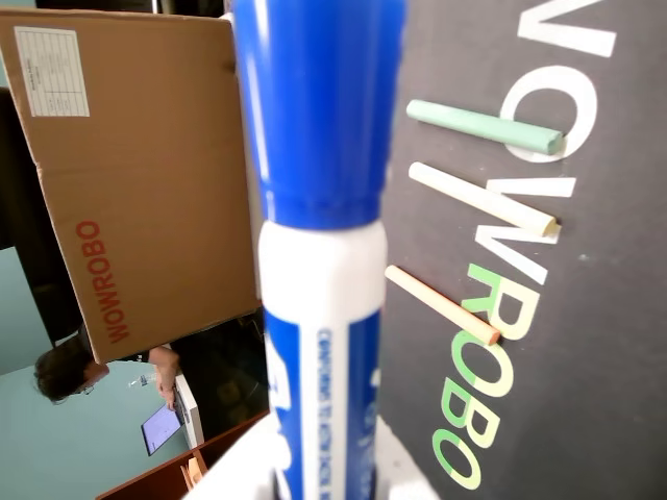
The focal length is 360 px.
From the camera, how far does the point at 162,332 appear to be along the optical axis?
1.672ft

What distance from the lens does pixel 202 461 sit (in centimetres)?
156.1

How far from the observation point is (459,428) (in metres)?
0.237

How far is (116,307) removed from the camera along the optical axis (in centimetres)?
46.3

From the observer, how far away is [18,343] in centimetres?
222.1

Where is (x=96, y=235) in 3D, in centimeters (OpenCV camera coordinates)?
(-27.0, -2.3, 41.8)

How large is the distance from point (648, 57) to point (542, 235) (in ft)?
0.234

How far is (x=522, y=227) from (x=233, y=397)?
7.473 feet

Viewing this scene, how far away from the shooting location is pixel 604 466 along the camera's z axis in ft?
0.538

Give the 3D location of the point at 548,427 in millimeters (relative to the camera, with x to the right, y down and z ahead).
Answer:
(110, 87, 184)

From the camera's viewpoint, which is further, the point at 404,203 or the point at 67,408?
the point at 67,408

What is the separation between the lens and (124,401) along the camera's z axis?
2058mm

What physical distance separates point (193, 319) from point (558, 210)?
0.489m

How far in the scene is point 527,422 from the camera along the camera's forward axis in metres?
0.193

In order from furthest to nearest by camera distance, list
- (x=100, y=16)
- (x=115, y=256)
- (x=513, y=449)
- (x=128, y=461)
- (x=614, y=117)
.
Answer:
(x=128, y=461) > (x=115, y=256) > (x=100, y=16) > (x=513, y=449) > (x=614, y=117)

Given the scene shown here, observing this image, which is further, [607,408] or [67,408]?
[67,408]

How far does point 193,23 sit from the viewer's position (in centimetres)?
38.6

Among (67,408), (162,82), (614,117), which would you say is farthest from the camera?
(67,408)

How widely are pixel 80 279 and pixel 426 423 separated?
410 mm

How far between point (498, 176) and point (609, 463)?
0.141 m

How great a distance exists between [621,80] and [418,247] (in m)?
0.126

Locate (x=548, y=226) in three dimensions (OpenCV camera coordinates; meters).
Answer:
(0.093, -0.012, 0.156)

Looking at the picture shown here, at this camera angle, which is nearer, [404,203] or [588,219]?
[588,219]
